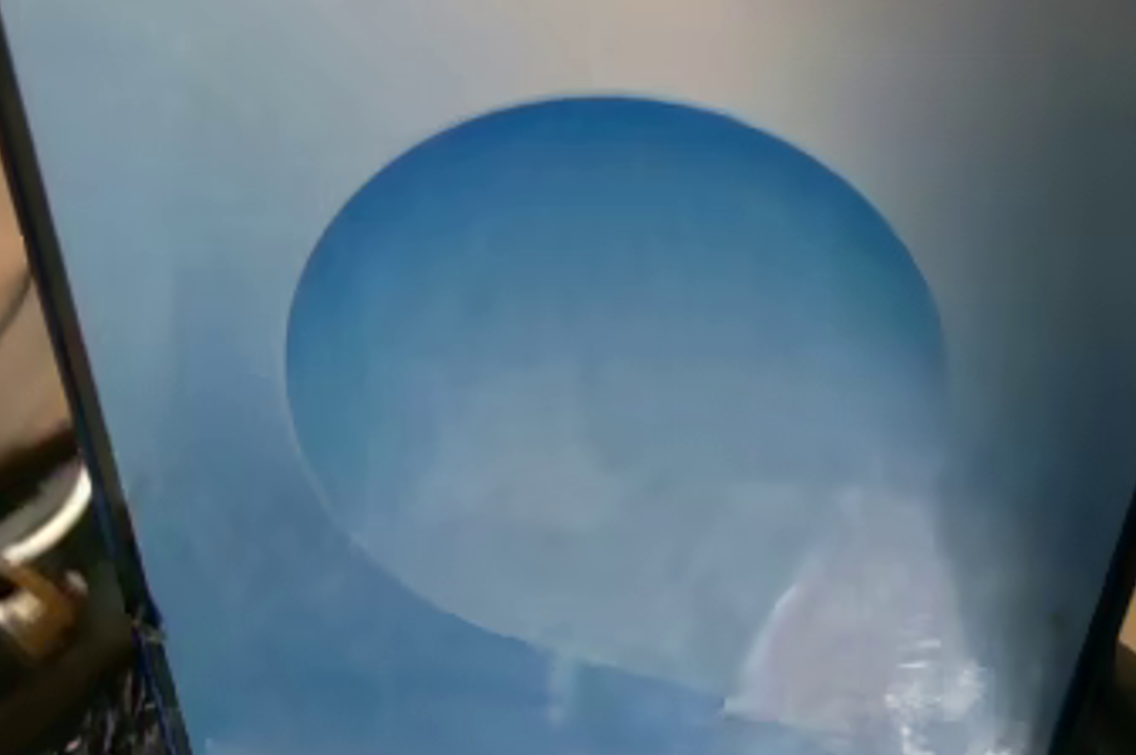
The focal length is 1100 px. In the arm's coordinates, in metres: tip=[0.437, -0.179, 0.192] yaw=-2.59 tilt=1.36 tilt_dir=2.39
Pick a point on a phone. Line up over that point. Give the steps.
Phone: at (642, 69)
Spot straight below the gripper: (614, 692)
Error right in the image ≈ 0.040 m
Error up in the image ≈ 0.026 m
Image right, in the arm's axes = (cos(yaw), sin(yaw)) = (cos(-2.59), sin(-2.59)) = (-0.852, -0.524)
Image up, in the arm's axes = (-sin(yaw), cos(yaw)) = (0.524, -0.852)
Move = error right × image right + error up × image up = 0.040 × (-0.852, -0.524) + 0.026 × (0.524, -0.852) = (-0.020, -0.043) m
New position = tip + move = (0.437, -0.179) + (-0.020, -0.043) = (0.417, -0.222) m
Distance to move = √((-0.020)² + (-0.043)²) = 0.047 m
Lined up before moving (within 0.02 m)? 0.047 ≥ 0.02, so no
